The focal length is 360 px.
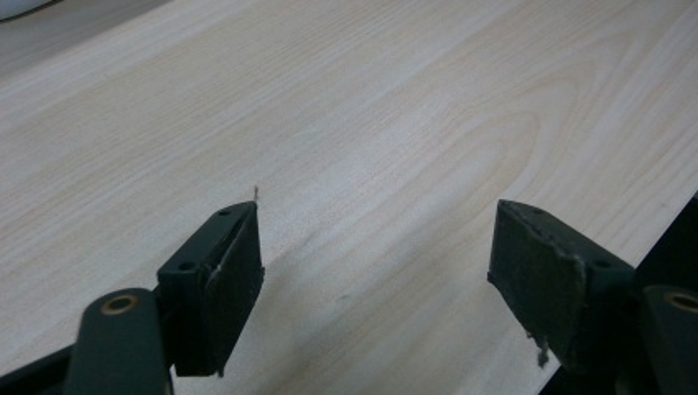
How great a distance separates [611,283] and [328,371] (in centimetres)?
7.7

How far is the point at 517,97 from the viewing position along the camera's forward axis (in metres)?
0.151

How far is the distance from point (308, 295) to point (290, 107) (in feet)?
0.246

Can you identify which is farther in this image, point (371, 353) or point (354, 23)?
point (354, 23)

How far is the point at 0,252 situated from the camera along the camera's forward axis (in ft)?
0.384

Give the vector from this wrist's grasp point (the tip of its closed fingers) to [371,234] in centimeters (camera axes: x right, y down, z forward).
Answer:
(-0.2, 0.5, 1.1)

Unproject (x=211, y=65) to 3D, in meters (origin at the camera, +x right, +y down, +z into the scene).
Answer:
(-0.059, -0.057, 0.152)

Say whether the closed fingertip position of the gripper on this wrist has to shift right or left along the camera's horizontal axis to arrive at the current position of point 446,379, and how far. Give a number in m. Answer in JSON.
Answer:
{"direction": "right", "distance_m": 0.020}

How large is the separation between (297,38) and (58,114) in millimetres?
101

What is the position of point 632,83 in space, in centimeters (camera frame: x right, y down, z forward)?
(12.5, -5.1, 15.6)

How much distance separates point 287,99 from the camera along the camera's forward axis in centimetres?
14.6

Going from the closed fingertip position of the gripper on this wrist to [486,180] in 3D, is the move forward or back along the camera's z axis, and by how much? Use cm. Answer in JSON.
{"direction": "forward", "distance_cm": 2.1}

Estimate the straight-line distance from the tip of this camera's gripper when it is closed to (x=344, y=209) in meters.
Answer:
0.018

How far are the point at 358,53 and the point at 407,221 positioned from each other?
0.263 feet

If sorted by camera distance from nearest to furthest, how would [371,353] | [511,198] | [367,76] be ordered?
[371,353] → [511,198] → [367,76]

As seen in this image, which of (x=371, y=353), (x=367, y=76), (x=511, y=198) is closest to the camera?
(x=371, y=353)

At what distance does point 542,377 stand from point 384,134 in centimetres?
9.7

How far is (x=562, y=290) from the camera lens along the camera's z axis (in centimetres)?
6.9

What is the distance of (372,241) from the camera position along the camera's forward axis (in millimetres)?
123

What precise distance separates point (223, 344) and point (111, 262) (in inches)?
2.80

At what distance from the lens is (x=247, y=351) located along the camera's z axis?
4.23 inches

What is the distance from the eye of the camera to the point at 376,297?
0.115 meters

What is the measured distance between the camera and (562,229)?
0.077 meters

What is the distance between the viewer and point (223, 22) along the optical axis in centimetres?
16.2

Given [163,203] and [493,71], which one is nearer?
[163,203]

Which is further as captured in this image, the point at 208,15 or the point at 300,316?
the point at 208,15

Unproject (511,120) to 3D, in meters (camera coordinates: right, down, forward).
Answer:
(0.066, -0.032, 0.146)
